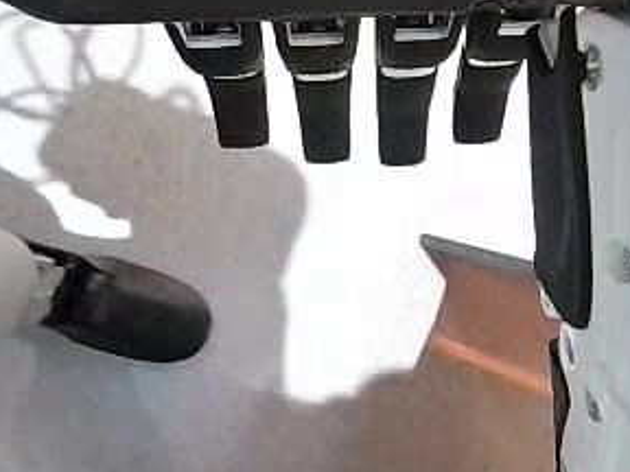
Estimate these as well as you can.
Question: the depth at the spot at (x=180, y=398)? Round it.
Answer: Looks like 46 centimetres.

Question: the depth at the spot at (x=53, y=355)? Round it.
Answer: Looks like 44 centimetres.

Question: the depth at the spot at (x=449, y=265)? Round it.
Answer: Looks like 50 centimetres.

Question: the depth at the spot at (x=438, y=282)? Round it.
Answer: Looks like 51 centimetres.

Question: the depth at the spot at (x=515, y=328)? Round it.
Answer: Looks like 50 centimetres.

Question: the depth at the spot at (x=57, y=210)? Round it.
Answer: Looks like 44 centimetres.

